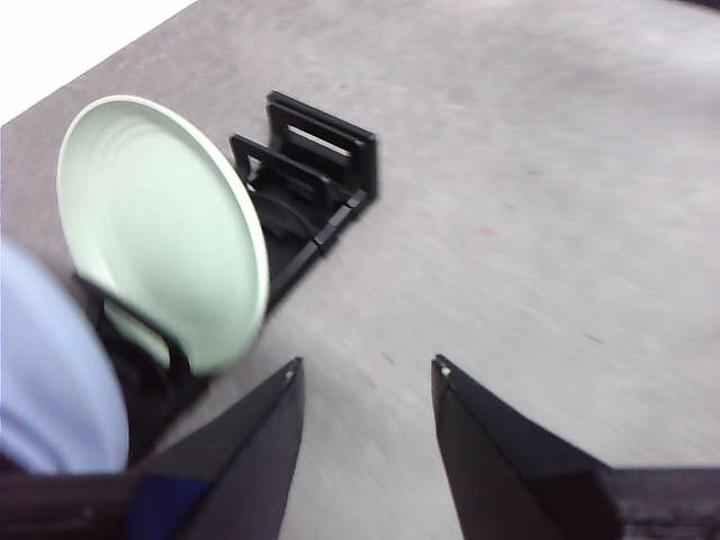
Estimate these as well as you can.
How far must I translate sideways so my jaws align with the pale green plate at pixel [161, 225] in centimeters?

15.1 cm left

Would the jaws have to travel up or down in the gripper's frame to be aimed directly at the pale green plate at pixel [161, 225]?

down

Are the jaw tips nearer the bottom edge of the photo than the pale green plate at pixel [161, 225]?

yes

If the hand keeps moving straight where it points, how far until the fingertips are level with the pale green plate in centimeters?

24.6 cm

